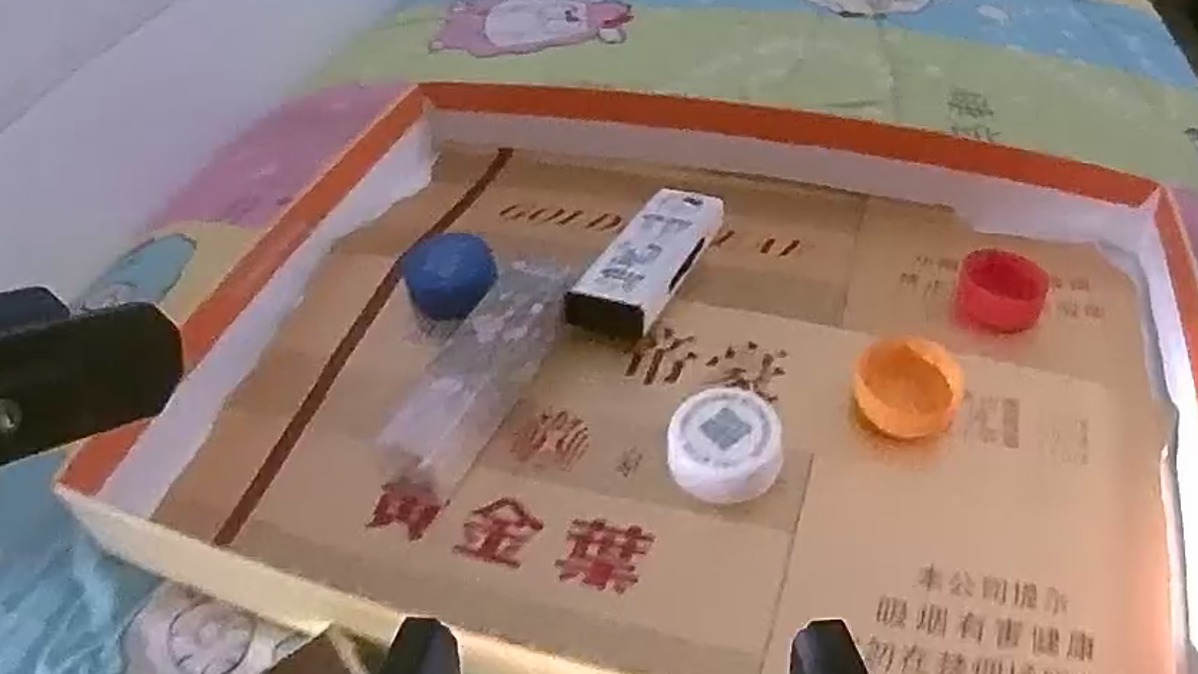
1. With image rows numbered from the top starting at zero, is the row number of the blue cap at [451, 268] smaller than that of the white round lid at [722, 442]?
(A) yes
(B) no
(A)
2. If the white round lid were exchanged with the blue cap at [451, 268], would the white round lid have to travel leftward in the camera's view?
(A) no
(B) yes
(B)
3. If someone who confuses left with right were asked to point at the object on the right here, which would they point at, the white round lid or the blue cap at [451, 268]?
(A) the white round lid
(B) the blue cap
(B)
